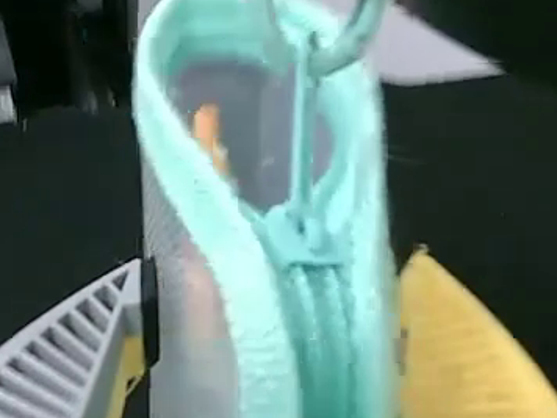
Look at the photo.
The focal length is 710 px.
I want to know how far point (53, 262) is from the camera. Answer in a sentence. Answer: It's 37.1 centimetres away.
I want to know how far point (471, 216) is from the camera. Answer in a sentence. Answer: It's 43.9 centimetres away.
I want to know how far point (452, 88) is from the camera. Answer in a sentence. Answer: It's 54.9 centimetres away.
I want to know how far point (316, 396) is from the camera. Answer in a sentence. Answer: It's 9.9 centimetres away.
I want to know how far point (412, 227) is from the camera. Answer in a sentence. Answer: It's 42.4 centimetres away.
